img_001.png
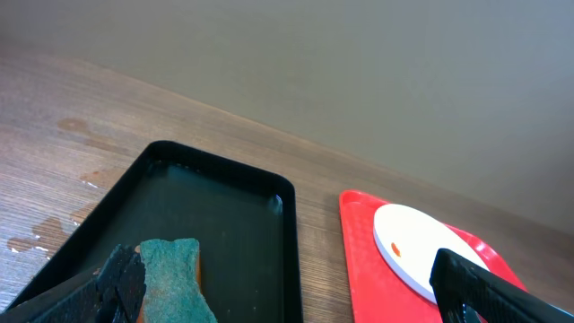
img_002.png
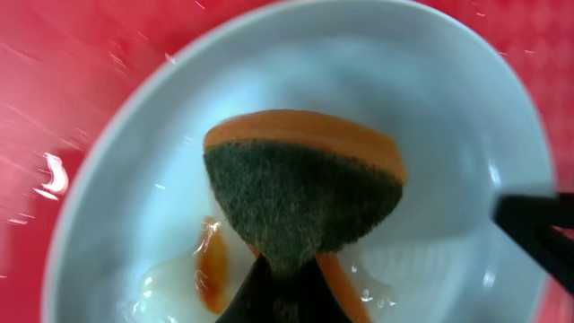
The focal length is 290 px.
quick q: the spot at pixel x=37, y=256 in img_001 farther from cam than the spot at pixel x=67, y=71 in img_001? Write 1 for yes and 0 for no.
0

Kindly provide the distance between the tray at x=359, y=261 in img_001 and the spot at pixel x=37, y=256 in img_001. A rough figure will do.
Straight-line distance, the tray at x=359, y=261 in img_001 to the spot at pixel x=37, y=256 in img_001: 320 millimetres.

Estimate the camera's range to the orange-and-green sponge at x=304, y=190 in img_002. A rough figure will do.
The depth of the orange-and-green sponge at x=304, y=190 in img_002 is 82 millimetres.

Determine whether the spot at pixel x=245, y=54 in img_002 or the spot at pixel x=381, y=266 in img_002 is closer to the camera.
Between the spot at pixel x=245, y=54 in img_002 and the spot at pixel x=381, y=266 in img_002, the one that comes first in depth is the spot at pixel x=245, y=54 in img_002.

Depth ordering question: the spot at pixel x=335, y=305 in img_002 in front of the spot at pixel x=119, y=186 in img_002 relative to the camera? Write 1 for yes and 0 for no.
1

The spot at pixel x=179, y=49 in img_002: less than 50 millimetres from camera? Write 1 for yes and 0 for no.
0

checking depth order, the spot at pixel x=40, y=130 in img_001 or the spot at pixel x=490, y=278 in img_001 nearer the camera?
Comparing how far the spot at pixel x=40, y=130 in img_001 and the spot at pixel x=490, y=278 in img_001 are from the camera, the nearer is the spot at pixel x=490, y=278 in img_001.

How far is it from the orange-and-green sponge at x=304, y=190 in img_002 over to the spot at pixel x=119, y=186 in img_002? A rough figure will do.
The distance of the orange-and-green sponge at x=304, y=190 in img_002 from the spot at pixel x=119, y=186 in img_002 is about 57 millimetres.

